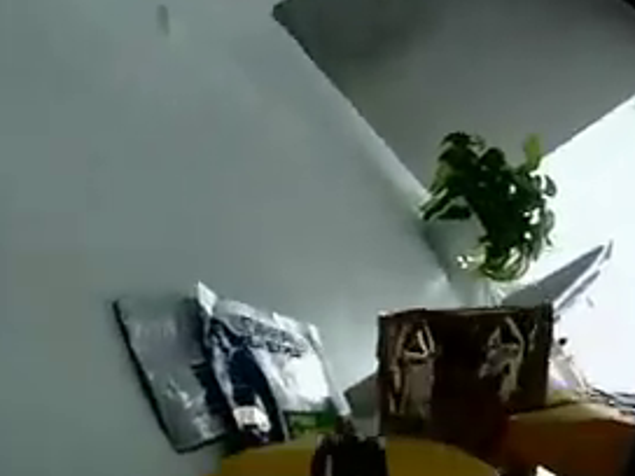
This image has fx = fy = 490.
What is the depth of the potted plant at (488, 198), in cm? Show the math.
Physical size ~ 31.7 cm
Endpoints: (485, 276), (490, 147)
Size in the image = sqrt((490 - 485)**2 + (276 - 147)**2) = 129 px
Depth = focal length * physical size / size in the image = 490 * 31.7 / 129 = 120.4 cm
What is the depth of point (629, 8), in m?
2.688
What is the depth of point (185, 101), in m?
0.356
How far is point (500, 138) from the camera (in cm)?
276.0
